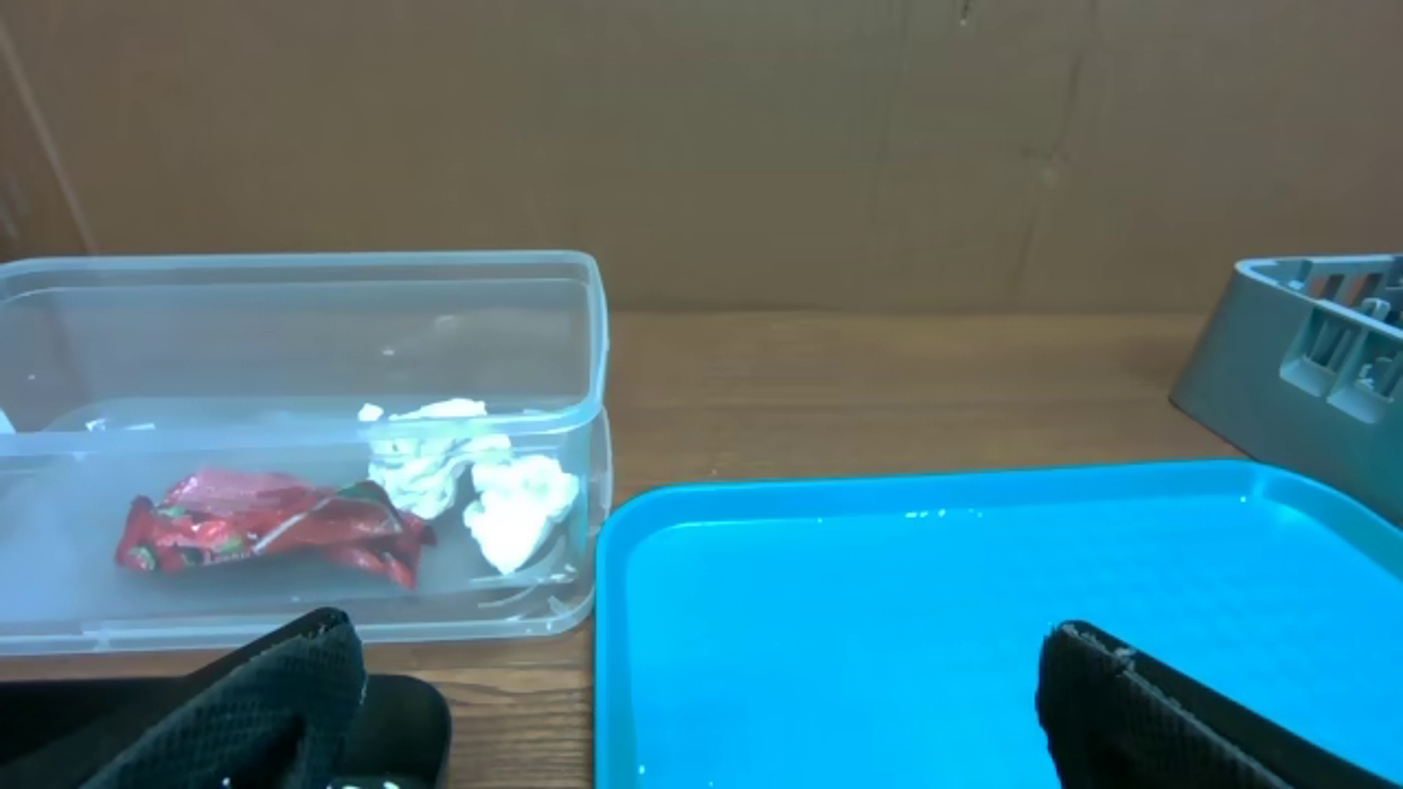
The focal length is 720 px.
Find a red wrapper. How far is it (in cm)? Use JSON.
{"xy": [235, 516], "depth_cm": 28.3}
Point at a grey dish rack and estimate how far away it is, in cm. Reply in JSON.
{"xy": [1294, 373], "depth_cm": 41.9}
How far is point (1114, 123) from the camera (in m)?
0.56
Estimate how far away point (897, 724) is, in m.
0.27
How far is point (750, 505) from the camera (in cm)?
37.4
